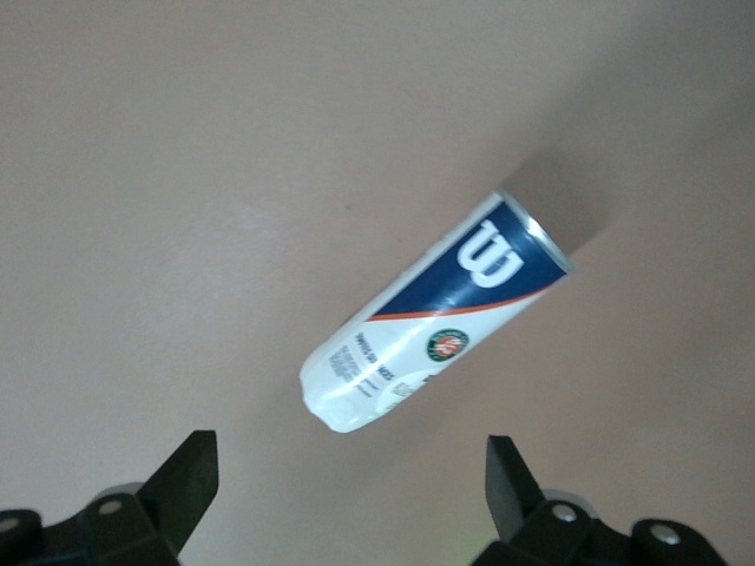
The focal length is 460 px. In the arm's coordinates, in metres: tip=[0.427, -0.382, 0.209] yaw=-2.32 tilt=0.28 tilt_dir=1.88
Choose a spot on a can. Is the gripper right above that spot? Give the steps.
Can: pixel (438, 314)
Spot straight below the gripper: (396, 305)
Offset right in the image ≈ 0.028 m
Offset up in the image ≈ -0.002 m
Image right, in the arm's axes = (cos(yaw), sin(yaw)) = (cos(-2.32), sin(-2.32)) = (-0.681, -0.732)
Image up, in the arm's axes = (-sin(yaw), cos(yaw)) = (0.732, -0.681)
Move = offset right × image right + offset up × image up = 0.028 × (-0.681, -0.732) + (-0.002) × (0.732, -0.681) = (-0.021, -0.019) m
New position = tip + move = (0.427, -0.382) + (-0.021, -0.019) = (0.406, -0.401) m
Distance to move = √((-0.021)² + (-0.019)²) = 0.028 m
Lined up (within 0.02 m)? 0.028 ≥ 0.02, so no
